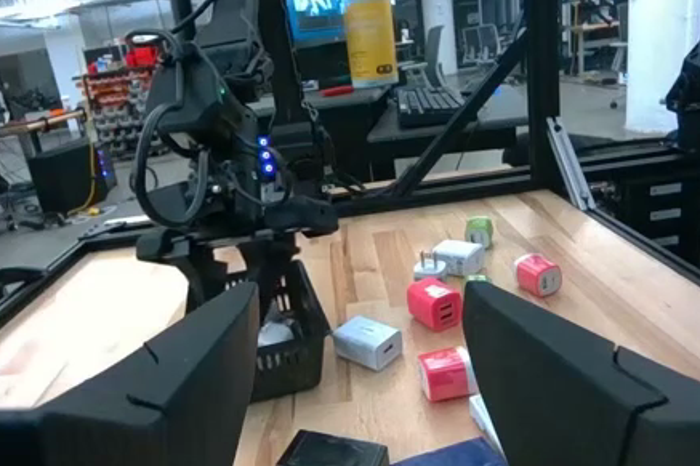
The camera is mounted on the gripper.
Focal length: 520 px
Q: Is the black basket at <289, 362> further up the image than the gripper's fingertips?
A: No.
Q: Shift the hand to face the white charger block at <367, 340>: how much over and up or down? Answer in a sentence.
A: Correction is 3.0 cm right and 18.7 cm down.
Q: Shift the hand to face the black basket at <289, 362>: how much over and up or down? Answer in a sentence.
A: Correction is 3.2 cm left and 18.7 cm down.
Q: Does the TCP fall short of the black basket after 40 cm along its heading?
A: no
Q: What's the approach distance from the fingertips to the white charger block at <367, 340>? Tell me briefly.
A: Approximately 26.3 cm.
